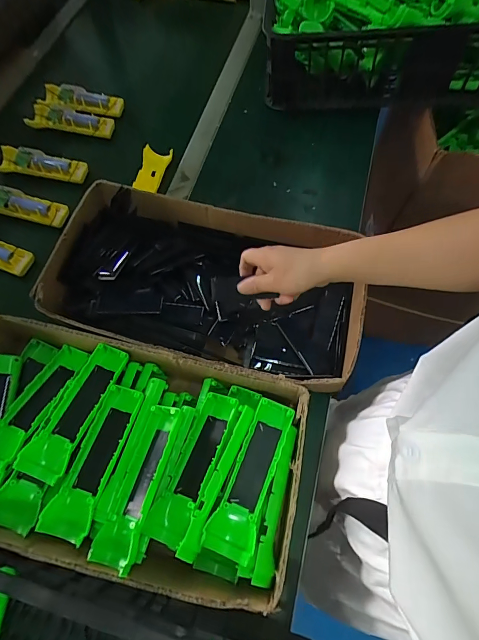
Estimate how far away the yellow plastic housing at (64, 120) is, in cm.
75.7
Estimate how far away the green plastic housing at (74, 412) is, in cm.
44.7
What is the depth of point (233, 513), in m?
0.398
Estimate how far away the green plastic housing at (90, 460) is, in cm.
42.0
